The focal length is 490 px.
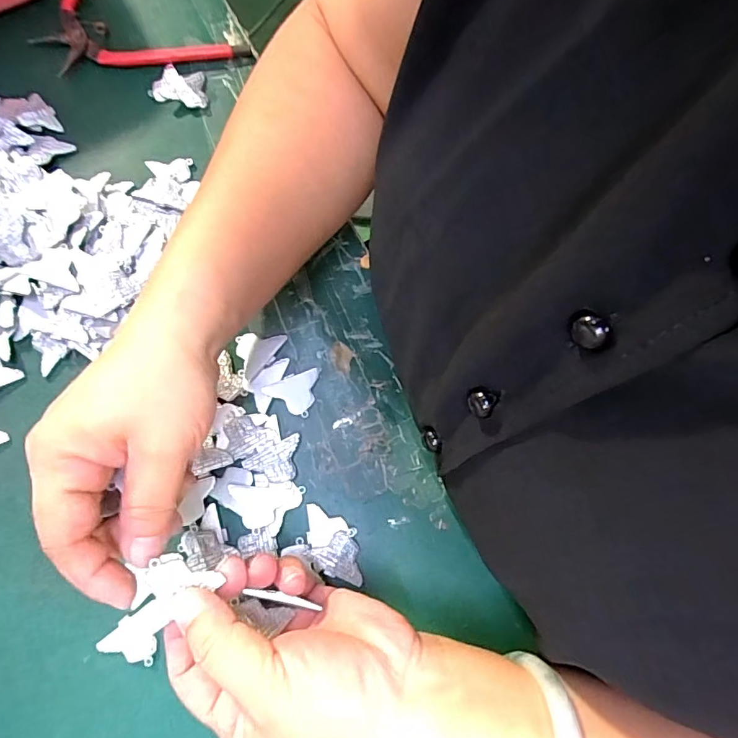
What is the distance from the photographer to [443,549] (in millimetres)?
281

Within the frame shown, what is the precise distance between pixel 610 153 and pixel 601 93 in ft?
0.05

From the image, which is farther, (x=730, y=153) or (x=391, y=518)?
(x=391, y=518)

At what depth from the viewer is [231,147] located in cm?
24.8

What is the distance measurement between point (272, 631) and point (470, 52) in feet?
0.81

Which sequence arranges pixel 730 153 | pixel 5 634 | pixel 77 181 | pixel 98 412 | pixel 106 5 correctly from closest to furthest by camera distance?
1. pixel 730 153
2. pixel 98 412
3. pixel 5 634
4. pixel 77 181
5. pixel 106 5

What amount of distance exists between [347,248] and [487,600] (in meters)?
0.23

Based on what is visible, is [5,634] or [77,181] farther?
[77,181]

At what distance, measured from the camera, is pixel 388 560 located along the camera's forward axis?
0.28 meters

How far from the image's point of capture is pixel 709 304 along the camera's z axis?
0.12m

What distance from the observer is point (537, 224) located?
0.509ft

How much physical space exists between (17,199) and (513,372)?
0.32 metres

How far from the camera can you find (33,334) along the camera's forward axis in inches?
11.36

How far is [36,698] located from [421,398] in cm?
25.9

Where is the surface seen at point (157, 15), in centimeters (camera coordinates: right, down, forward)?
(-15.8, -26.1, 35.2)

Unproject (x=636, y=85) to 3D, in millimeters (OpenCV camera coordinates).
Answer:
(71, -76, 133)

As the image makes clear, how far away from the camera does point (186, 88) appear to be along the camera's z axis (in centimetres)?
33.1

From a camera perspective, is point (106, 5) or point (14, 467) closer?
point (14, 467)

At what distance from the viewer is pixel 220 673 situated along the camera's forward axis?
7.00 inches

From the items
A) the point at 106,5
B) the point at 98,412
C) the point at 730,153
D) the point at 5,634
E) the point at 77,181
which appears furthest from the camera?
the point at 106,5

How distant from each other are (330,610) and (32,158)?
0.33m

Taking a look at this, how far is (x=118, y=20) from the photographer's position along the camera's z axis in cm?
34.5

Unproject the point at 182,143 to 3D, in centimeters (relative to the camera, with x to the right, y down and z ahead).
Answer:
(-12.9, -15.4, 32.8)
